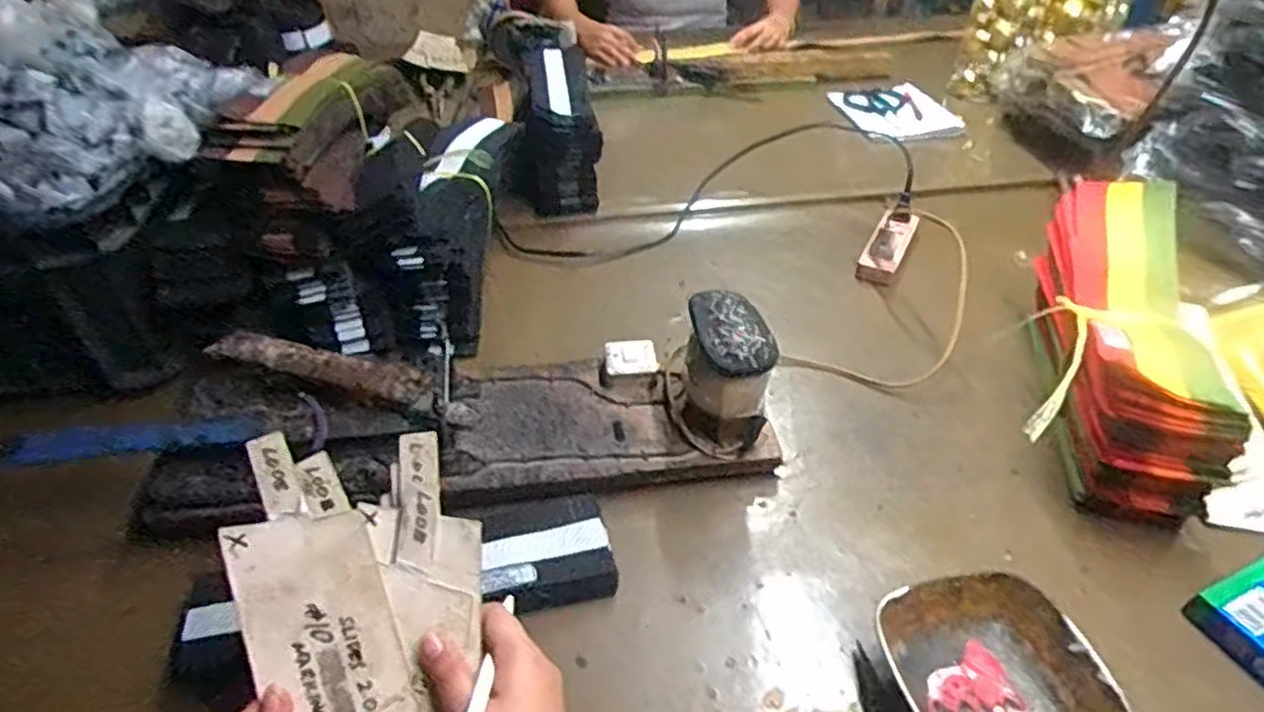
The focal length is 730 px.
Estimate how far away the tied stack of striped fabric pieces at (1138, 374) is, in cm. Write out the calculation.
Endpoints: (1068, 188), (1178, 523)
Real span ~ 31.0 cm
Span in pixels = sqrt((1178 - 1068)**2 + (523 - 188)**2) = 353 px
Depth = focal length * real span / span in pixels = 730 * 31.0 / 353 = 64.1 cm
